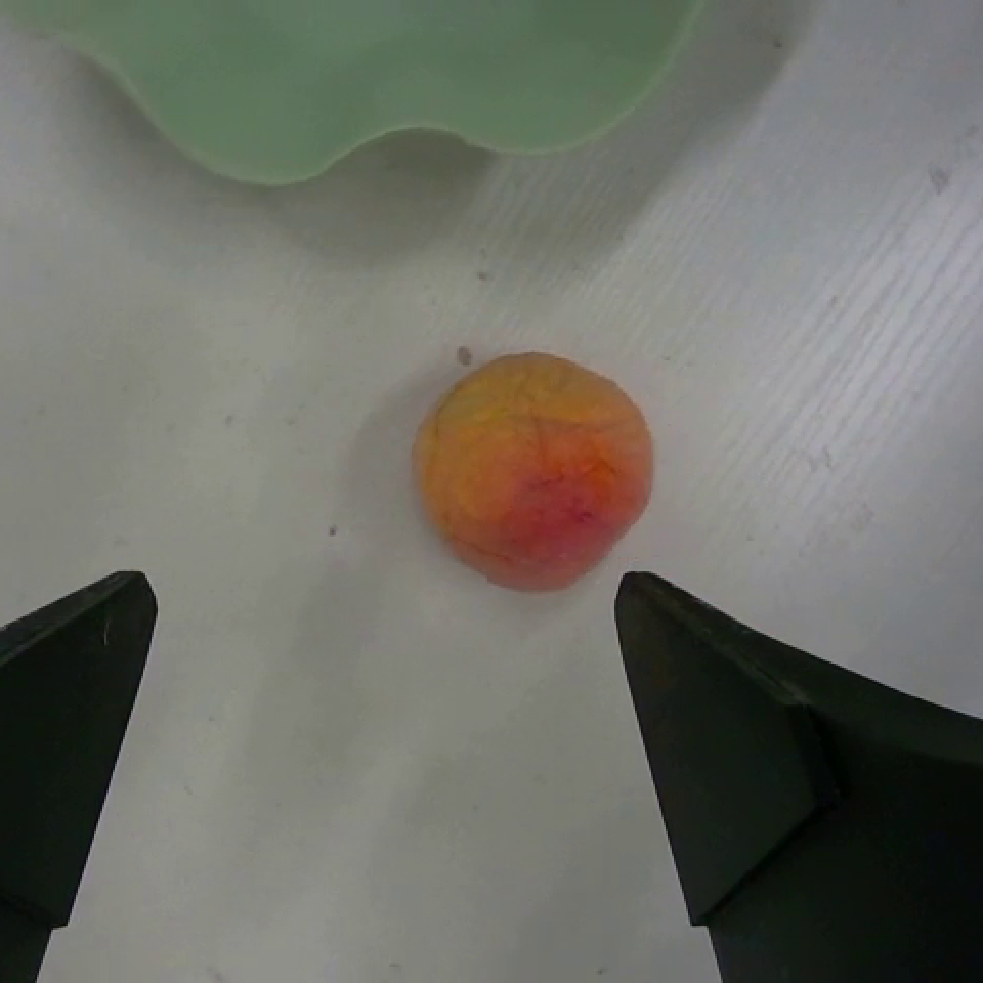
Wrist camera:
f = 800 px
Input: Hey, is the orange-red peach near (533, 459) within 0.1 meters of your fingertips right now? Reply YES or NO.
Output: YES.
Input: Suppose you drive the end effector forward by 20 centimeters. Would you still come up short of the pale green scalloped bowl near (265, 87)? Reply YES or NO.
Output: NO.
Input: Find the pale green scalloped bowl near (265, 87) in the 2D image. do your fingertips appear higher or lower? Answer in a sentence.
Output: The fingertips are lower in the 2D image.
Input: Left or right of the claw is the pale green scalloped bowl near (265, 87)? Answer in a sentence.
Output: The lateral correction needed for the pale green scalloped bowl near (265, 87) is to the left.
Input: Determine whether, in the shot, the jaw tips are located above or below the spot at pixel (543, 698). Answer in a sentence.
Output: In the shot, the jaw tips are above the spot at pixel (543, 698).
